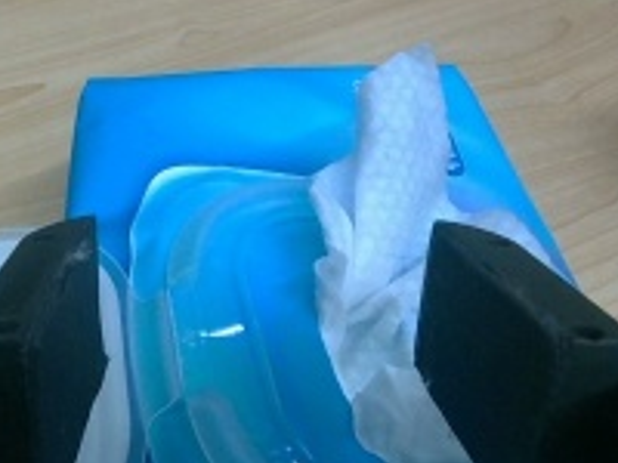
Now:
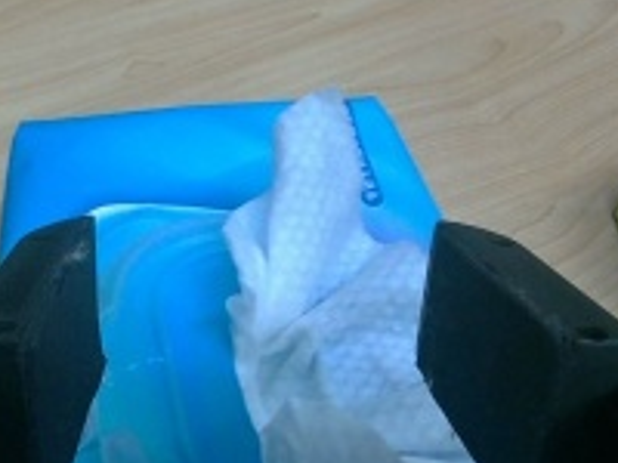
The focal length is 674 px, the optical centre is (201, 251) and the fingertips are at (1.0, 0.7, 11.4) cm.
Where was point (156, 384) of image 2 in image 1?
[242, 346]
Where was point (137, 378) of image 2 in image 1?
[223, 339]
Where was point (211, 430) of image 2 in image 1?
[302, 395]
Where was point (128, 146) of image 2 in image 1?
[201, 107]
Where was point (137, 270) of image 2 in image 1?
[215, 231]
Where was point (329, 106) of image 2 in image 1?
[420, 65]
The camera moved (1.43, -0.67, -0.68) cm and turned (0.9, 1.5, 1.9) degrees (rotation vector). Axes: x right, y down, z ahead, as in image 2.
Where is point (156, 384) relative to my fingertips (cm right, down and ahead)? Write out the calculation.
Same point in image 1: (242, 346)
Lens distortion: small
With the camera's turn undone = (242, 346) rotated by (-0.9, -1.5, -1.9) degrees = (228, 356)
Shift in x = 228 - 156 = 72 px
Pixels from centre = 228 - 201 = 27 px
Depth = (focal length · move right - pixels from centre · move ahead) / shift = (674 · 1.43 - 27 · (-0.68)) / 72 = (963.82 - (-18.36)) / 72 = 982.18 / 72 = 13.6 cm
Right of the camera = (x - centre x) · depth / focal length = (156 - 201) · 13.6 / 674 = -0.9 cm
Down from the camera = (y - centre y) · depth / focal length = (384 - 251) · 13.6 / 674 = 2.7 cm
Offset = (right, down, depth) - fingertips = (-0.9, 2.7, 13.6) - (1.0, 0.7, 11.4) = (-1.9, 2.0, 2.2) cm
Is that point where the fingertips would close? no
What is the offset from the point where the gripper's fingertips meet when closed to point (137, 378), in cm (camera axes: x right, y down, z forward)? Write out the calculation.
Same point in image 1: (223, 339)
Lens distortion: small
With the camera's turn undone = (223, 339) rotated by (-0.9, -1.5, -1.9) degrees = (208, 349)
Shift in x = 208 - 137 = 71 px
Pixels from centre = 208 - 201 = 7 px
Depth = (focal length · move right - pixels from centre · move ahead) / shift = (674 · 1.43 - 7 · (-0.68)) / 71 = (963.82 - (-4.76)) / 71 = 968.58 / 71 = 13.6 cm
Right of the camera = (x - centre x) · depth / focal length = (137 - 201) · 13.6 / 674 = -1.3 cm
Down from the camera = (y - centre y) · depth / focal length = (378 - 251) · 13.6 / 674 = 2.6 cm
Offset = (right, down, depth) - fingertips = (-1.3, 2.6, 13.6) - (1.0, 0.7, 11.4) = (-2.3, 1.9, 2.2) cm
Is that point where the fingertips would close? no
